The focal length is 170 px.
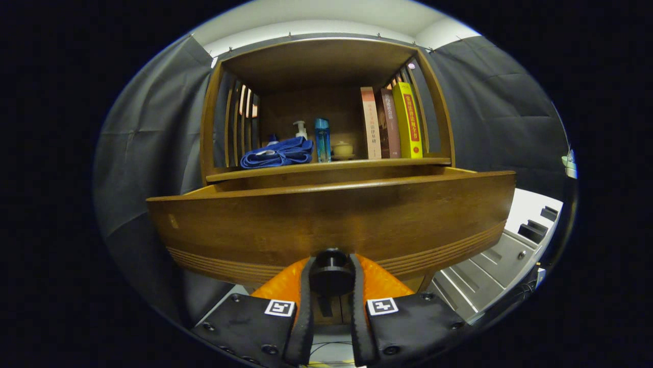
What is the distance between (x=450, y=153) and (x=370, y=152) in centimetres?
24.3

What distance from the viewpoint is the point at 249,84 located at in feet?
1.467

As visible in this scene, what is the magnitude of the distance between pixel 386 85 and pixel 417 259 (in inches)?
28.63

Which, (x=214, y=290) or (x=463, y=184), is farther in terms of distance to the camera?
(x=214, y=290)

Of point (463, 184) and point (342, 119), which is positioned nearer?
point (463, 184)

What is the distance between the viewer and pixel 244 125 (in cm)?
48.0

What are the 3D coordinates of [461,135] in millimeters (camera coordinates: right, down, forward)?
(975, -474, 894)

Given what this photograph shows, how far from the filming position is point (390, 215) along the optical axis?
14.6 centimetres

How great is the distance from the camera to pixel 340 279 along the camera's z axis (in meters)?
0.109

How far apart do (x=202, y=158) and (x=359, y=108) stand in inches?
23.85

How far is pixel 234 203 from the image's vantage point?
0.456 feet

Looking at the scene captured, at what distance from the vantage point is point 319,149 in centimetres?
59.2

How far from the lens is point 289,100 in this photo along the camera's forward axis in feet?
1.970

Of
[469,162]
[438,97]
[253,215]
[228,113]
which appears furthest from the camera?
[469,162]

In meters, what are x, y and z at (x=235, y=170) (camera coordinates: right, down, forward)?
(-0.274, -0.066, 0.422)

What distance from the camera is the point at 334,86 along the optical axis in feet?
1.919

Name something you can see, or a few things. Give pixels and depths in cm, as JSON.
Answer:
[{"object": "drawer", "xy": [331, 220], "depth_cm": 14.4}, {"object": "folded cloth", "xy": [278, 153], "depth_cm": 39.1}, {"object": "countertop", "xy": [326, 164], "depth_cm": 29.8}]

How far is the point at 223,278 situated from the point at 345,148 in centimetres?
54.0
